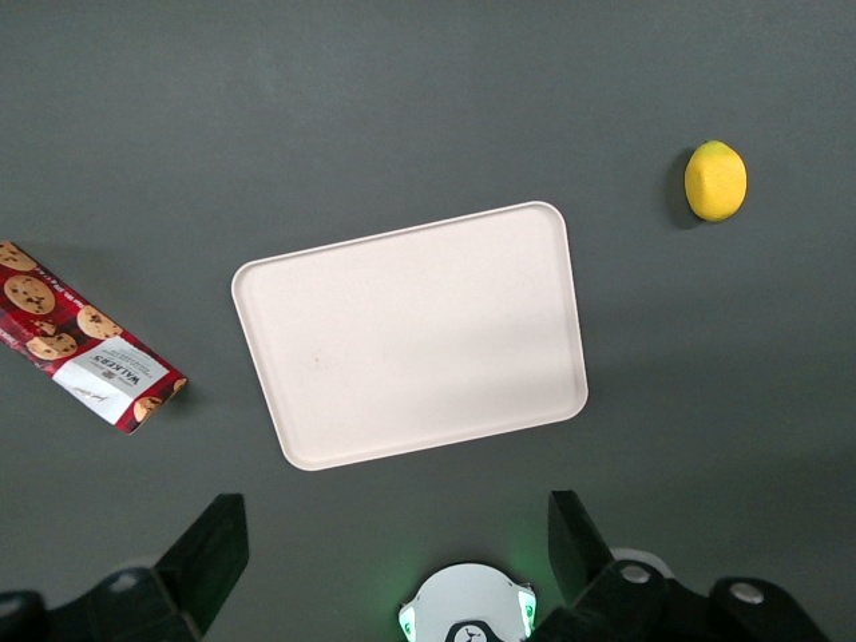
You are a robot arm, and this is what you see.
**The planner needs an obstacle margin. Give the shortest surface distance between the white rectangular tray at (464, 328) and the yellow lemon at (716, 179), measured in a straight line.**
5.0 inches.

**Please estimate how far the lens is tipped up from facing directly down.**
13 deg.

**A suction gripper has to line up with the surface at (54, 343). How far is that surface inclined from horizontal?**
76 deg.

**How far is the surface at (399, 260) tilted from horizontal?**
0 deg.

